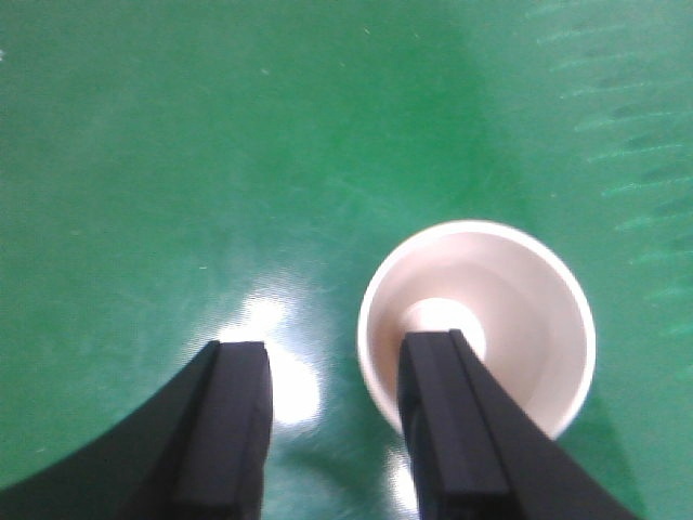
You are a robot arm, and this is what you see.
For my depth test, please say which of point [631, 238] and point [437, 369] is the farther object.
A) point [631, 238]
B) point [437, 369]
A
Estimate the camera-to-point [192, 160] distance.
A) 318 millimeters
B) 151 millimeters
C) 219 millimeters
A
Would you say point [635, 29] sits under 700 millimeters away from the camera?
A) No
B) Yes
B
